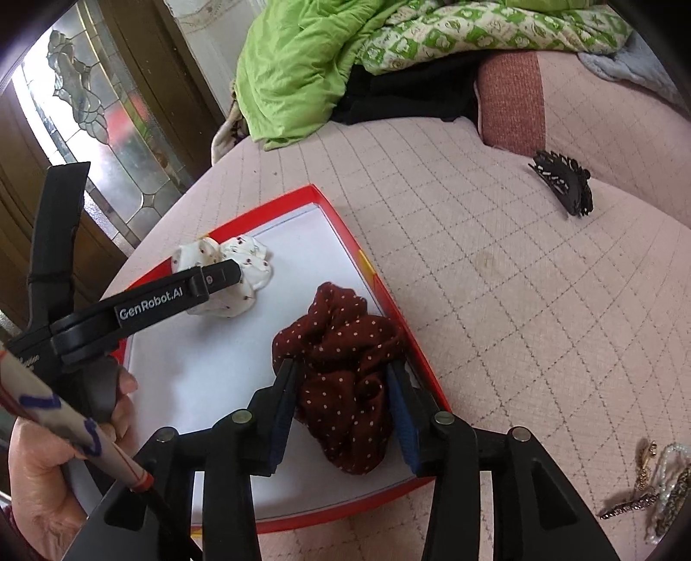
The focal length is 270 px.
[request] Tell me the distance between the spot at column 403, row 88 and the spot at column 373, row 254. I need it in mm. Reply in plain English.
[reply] The real-world distance between the spot at column 403, row 88 and the spot at column 373, row 254 is approximately 337 millimetres.
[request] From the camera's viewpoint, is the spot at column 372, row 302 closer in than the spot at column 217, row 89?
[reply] Yes
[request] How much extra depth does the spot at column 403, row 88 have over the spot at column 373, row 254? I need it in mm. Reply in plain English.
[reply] Along the optical axis, the spot at column 403, row 88 is offset behind the spot at column 373, row 254 by 114 millimetres.
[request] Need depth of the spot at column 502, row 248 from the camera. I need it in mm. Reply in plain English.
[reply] From the lens, the spot at column 502, row 248 is about 184 millimetres away.
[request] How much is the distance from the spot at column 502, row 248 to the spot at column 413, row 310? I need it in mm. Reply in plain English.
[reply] The distance separating the spot at column 502, row 248 and the spot at column 413, row 310 is roughly 96 millimetres.
